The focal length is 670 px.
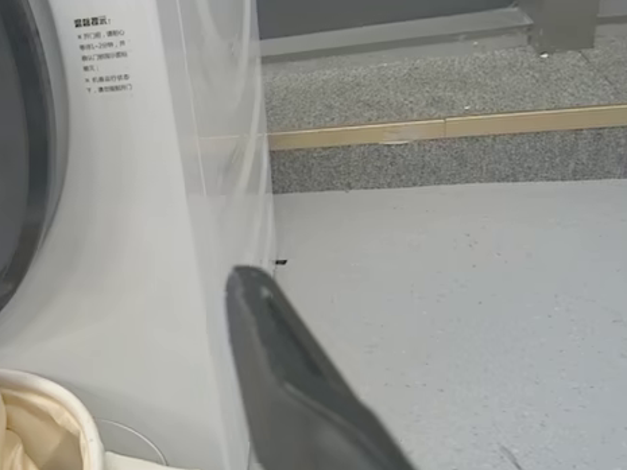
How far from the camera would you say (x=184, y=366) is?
521 millimetres

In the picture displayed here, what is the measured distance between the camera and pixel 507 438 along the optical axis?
763 mm

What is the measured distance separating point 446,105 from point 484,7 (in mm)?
334

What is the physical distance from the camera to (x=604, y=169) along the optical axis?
3.829 feet

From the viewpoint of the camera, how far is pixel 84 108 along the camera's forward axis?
0.400 metres

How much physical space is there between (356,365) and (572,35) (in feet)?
2.515

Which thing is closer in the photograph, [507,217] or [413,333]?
[413,333]

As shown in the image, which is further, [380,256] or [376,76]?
[376,76]

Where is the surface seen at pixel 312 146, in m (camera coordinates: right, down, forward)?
(-0.006, -0.144, 1.131)

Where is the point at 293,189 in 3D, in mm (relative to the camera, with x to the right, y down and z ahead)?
(-38, -76, 1175)

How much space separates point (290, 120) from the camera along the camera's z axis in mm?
1155

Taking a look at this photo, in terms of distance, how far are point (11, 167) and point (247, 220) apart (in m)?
0.340

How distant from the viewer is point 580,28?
1279 mm

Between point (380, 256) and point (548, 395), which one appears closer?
point (548, 395)

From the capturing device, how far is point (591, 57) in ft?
4.117

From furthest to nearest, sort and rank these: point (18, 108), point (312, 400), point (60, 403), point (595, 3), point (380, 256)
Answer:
1. point (595, 3)
2. point (380, 256)
3. point (60, 403)
4. point (18, 108)
5. point (312, 400)

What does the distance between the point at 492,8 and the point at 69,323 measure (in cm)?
113.1

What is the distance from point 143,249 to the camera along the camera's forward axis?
460 mm

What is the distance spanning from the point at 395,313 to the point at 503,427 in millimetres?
197

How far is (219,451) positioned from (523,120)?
762 mm

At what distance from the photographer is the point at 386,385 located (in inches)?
32.03

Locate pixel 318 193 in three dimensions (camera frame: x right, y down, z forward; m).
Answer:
(0.004, -0.070, 1.187)

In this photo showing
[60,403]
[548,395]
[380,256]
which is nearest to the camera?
[60,403]
